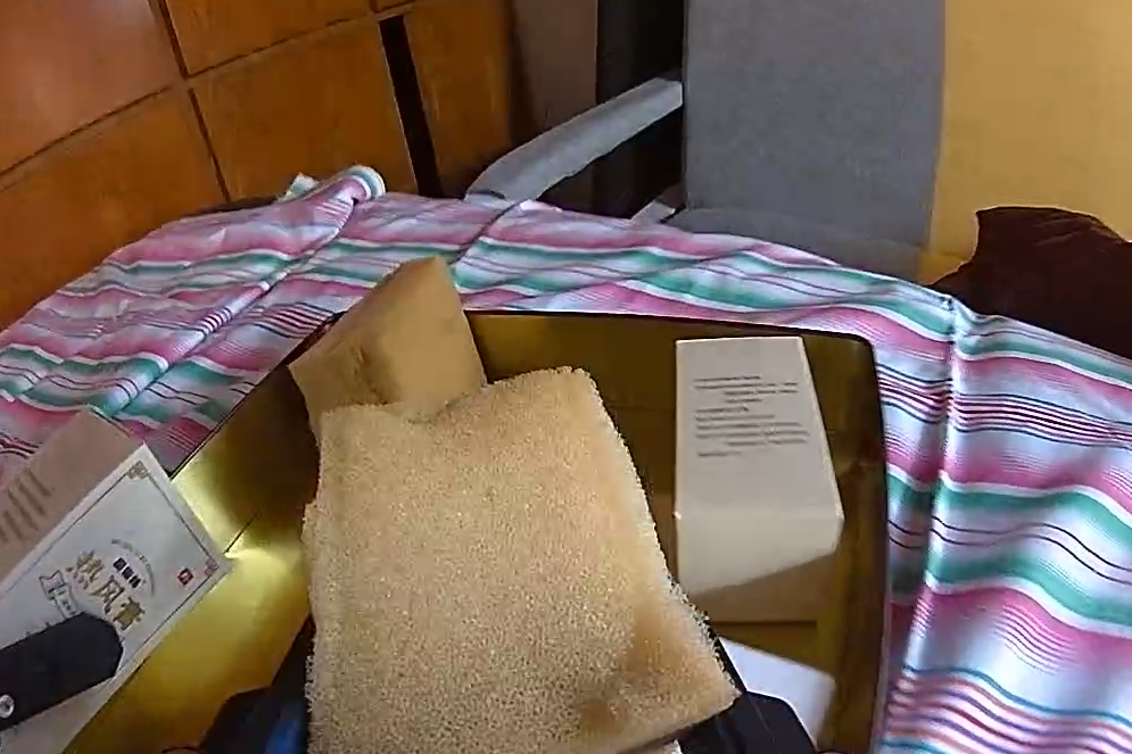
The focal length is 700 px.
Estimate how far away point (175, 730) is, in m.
0.237
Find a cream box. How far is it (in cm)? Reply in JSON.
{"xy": [752, 465], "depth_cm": 20.3}
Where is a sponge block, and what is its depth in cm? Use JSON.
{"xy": [394, 340], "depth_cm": 28.2}
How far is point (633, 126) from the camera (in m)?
0.822
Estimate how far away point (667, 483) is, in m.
0.289
